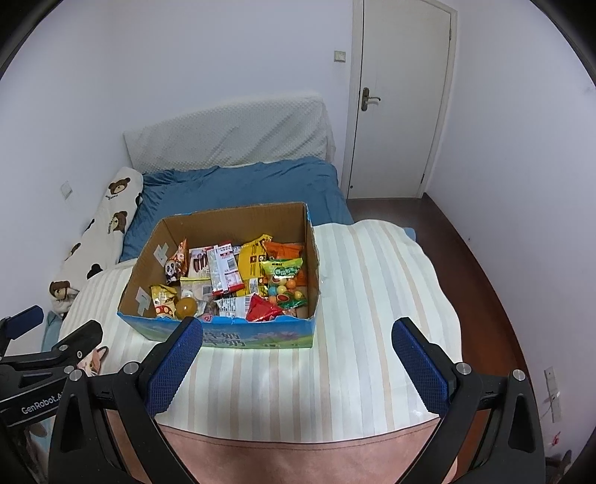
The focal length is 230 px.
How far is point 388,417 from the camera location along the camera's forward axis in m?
0.278

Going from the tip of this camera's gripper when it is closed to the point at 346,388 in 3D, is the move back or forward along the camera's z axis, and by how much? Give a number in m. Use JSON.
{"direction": "forward", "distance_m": 0.194}

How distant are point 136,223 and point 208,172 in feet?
2.169

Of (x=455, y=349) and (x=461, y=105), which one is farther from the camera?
(x=461, y=105)

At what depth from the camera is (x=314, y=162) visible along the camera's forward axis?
5.433 feet

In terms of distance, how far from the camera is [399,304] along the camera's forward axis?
41.0cm

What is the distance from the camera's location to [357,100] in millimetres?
1284

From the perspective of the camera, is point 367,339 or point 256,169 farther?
point 256,169

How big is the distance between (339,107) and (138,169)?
5.193 feet

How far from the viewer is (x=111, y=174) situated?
1.248m

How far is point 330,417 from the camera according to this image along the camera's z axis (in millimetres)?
296

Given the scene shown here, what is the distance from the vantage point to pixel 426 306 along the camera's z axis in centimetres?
39.2

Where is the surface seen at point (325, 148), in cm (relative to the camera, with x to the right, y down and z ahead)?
(20.3, -73.3, 150.0)

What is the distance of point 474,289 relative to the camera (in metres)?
1.193

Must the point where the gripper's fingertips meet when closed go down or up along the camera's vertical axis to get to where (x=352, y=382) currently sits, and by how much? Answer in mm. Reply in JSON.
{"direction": "down", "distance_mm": 179}

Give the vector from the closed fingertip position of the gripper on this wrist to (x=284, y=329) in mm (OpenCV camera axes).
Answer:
(-19, 76, 191)

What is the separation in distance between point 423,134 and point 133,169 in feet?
7.706

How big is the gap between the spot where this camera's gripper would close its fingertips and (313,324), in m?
0.202

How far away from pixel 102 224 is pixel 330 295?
1.463 meters

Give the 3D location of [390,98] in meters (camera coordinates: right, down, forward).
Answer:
(0.677, -1.103, 1.275)

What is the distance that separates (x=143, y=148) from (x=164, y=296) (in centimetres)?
150.3

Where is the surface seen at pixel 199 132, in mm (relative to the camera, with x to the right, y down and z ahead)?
(-657, -813, 1301)

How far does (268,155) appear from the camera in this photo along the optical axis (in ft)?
4.935

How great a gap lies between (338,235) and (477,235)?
1.668 m

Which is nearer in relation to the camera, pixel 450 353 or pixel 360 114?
pixel 450 353
